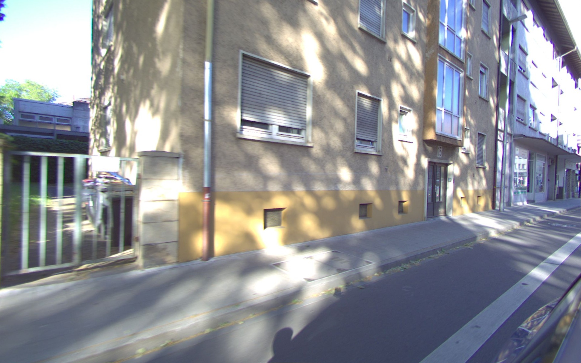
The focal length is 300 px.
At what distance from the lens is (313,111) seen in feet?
21.4

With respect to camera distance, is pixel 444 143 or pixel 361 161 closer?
pixel 361 161

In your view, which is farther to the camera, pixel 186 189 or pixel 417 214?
pixel 417 214

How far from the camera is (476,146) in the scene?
1283 centimetres

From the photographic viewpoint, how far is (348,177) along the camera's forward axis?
7.35 m

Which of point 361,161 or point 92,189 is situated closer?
point 92,189

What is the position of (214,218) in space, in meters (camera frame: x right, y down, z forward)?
(-1.22, 0.66, 5.03)

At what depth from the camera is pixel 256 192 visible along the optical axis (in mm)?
5582

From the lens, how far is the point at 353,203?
7.43 m

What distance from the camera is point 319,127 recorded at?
6.63 m

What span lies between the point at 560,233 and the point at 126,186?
11363 mm

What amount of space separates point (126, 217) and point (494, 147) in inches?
627

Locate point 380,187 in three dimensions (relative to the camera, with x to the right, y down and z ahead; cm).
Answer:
(255, 24, 818)

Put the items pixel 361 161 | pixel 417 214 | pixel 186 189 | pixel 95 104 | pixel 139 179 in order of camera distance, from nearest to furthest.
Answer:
1. pixel 139 179
2. pixel 186 189
3. pixel 361 161
4. pixel 417 214
5. pixel 95 104

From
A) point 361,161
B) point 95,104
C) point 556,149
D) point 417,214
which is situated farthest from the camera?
point 556,149

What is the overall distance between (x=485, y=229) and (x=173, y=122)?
8.65 metres

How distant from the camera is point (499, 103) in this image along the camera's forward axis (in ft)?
56.3

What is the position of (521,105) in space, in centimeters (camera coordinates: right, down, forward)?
(1412, -419, 1803)

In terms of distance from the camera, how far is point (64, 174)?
12.3ft

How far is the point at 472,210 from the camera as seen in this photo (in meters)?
12.7

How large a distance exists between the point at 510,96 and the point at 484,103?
17.0 feet

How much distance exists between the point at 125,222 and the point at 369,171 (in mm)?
5740

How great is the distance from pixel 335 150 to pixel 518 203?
16.4 m
